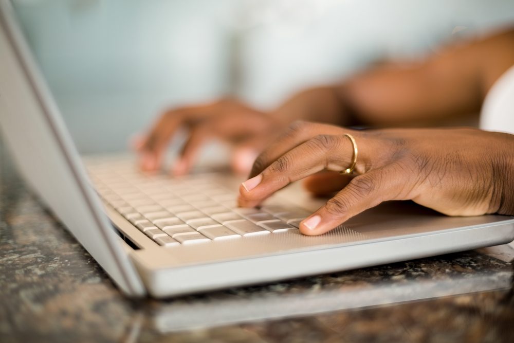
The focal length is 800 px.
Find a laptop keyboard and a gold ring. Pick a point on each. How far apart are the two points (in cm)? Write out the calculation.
Laptop keyboard: pixel (186, 208), depth ≈ 41.1 cm
Gold ring: pixel (354, 156), depth ≈ 37.7 cm
Gap in the image plane ≈ 8.5 cm
Depth gap = 41.1 − 37.7 = 3.4 cm
Distance = √(gap in the image plane² + depth gap²) = √(8.5² + 3.4²) = 9.2 cm
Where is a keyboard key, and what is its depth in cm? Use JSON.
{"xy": [245, 227], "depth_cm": 35.9}
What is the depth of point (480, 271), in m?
0.343
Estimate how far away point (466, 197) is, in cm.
37.5
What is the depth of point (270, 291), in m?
0.322
